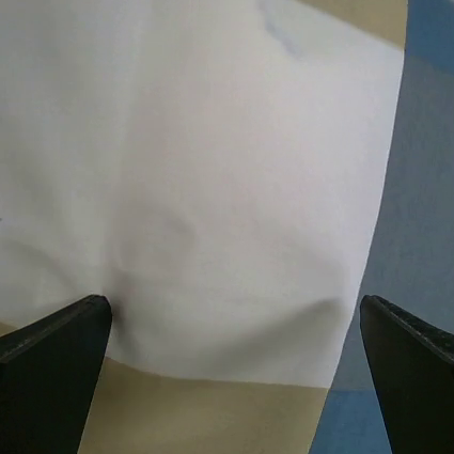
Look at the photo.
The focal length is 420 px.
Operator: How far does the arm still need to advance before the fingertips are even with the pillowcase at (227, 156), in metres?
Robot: Estimated 0.037 metres.
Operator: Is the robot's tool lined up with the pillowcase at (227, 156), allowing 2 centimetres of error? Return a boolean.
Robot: false
